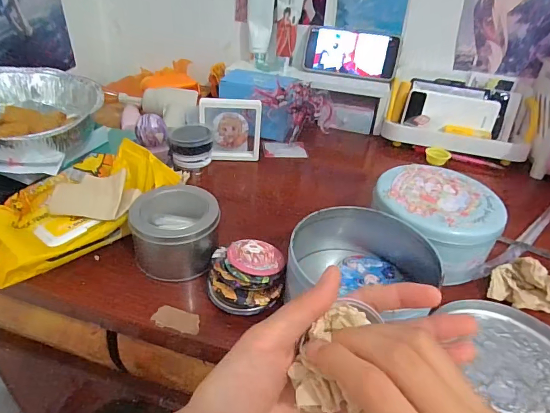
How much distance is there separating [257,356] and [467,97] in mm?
639

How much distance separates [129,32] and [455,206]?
71.3cm

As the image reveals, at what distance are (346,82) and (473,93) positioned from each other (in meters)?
0.221

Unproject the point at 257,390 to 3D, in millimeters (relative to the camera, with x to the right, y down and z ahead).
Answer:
(-9, 89, 187)

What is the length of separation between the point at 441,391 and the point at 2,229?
399mm

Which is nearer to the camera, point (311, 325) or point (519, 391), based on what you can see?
point (311, 325)

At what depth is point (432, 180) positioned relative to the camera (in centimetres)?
44.5

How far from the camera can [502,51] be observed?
668 mm

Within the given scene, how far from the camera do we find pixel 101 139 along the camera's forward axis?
1.723 ft

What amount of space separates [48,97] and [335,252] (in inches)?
18.32

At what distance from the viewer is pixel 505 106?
679 mm

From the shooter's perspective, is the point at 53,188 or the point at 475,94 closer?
the point at 53,188

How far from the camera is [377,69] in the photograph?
0.696 m

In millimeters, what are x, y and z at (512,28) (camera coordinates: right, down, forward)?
(383, -286, 642)

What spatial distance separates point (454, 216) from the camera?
0.391 meters

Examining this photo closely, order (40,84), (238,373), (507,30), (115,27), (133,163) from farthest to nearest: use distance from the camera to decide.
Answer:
(115,27) → (507,30) → (40,84) → (133,163) → (238,373)

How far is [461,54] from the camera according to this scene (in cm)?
68.5

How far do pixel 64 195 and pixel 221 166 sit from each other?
9.99 inches

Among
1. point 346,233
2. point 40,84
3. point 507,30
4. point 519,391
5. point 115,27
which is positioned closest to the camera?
point 519,391

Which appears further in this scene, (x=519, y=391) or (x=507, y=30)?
(x=507, y=30)

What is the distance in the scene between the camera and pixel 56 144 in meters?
0.437

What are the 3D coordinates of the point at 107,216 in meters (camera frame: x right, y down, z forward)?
(-0.172, 0.010, 0.387)

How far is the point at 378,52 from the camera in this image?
690 mm
